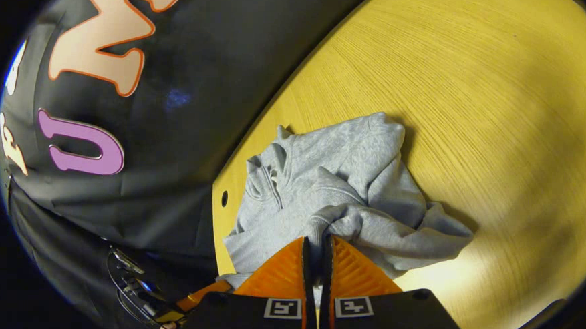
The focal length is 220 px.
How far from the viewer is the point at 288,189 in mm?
342

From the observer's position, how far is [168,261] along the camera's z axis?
778 mm

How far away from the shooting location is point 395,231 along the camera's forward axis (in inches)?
5.23

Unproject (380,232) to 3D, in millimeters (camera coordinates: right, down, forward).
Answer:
(60, 56, 136)

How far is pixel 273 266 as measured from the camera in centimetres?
10.3

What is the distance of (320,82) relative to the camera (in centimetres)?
38.3

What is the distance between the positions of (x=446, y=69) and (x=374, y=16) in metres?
0.23

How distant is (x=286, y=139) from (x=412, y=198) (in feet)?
0.82

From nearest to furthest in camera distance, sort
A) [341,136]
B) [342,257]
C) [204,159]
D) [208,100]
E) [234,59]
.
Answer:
[342,257], [341,136], [234,59], [208,100], [204,159]

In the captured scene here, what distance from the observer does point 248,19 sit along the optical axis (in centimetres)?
29.2

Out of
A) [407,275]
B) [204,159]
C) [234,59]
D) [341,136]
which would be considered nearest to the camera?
[407,275]

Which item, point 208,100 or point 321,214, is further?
point 208,100

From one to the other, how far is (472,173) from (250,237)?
38.5 cm

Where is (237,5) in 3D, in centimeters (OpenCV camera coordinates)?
(-10.4, -29.5, 25.3)

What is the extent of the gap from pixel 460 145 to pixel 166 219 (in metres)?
0.85

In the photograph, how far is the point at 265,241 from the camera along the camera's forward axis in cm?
35.7

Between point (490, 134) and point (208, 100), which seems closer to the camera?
point (490, 134)

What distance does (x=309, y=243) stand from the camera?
0.13 m

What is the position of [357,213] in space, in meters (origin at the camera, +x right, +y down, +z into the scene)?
(0.046, 0.042, 0.148)

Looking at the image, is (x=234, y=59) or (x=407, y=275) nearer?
(x=407, y=275)

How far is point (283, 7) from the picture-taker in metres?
0.29

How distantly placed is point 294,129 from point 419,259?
0.34m

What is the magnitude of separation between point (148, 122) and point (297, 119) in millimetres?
346
